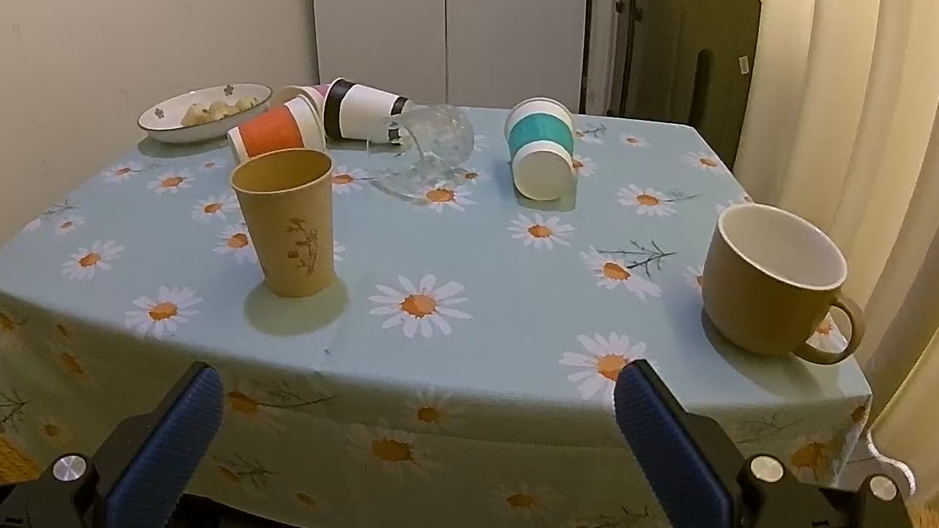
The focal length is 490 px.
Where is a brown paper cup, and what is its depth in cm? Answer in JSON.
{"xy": [282, 206], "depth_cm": 29.2}
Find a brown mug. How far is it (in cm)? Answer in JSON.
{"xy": [759, 274], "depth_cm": 22.9}
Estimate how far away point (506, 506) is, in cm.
31.3
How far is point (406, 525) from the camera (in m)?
0.36
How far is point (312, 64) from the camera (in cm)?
187.3
